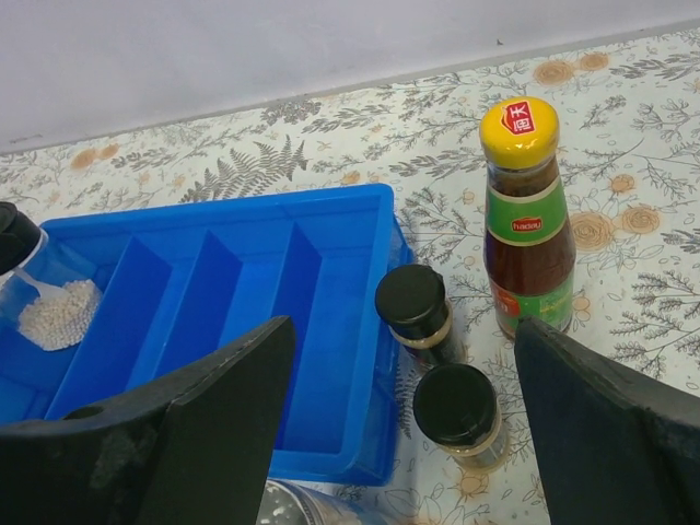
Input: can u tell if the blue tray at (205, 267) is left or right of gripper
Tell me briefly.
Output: Hmm, left.
